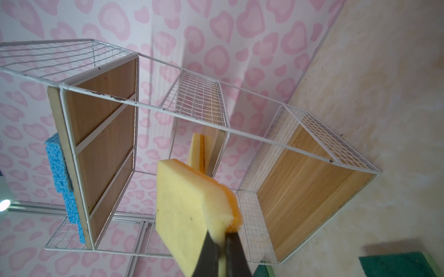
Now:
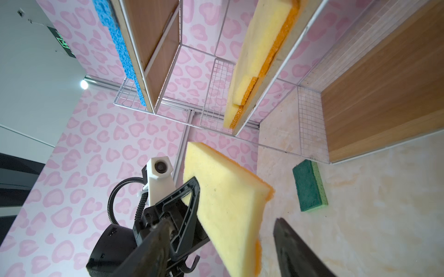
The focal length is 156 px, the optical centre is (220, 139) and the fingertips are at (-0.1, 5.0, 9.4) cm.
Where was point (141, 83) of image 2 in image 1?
[84, 225]
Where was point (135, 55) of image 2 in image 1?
[82, 206]
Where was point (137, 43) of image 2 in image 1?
[87, 194]
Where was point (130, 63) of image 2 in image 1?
[76, 211]
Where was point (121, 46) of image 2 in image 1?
[70, 201]
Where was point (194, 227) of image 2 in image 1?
out of view
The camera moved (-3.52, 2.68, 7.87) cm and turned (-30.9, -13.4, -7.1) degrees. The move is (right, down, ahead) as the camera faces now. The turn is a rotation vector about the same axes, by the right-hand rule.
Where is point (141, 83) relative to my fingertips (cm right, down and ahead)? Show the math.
Match in image 1: (84, 225)
Lens distortion: small, but non-square pixels can throw off triangulation
Depth by eye ≈ 23.2 cm
Right of the camera ≈ -11.9 cm
Down from the camera ≈ -7.8 cm
From the fingertips = (right, down, depth) - fingertips = (-11.9, -7.8, 23.2) - (-0.1, 5.0, 9.4) = (-11.8, -12.8, 13.8) cm
Between the fingers? no
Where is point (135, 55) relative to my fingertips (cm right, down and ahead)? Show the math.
Match in image 1: (82, 206)
Lens distortion: small, but non-square pixels can throw off triangulation
Depth by eye ≈ 18.8 cm
Right of the camera ≈ -10.3 cm
Down from the camera ≈ -9.5 cm
From the fingertips = (right, down, depth) - fingertips = (-10.3, -9.5, 18.8) - (-0.1, 5.0, 9.4) = (-10.2, -14.5, 9.4) cm
Between the fingers? no
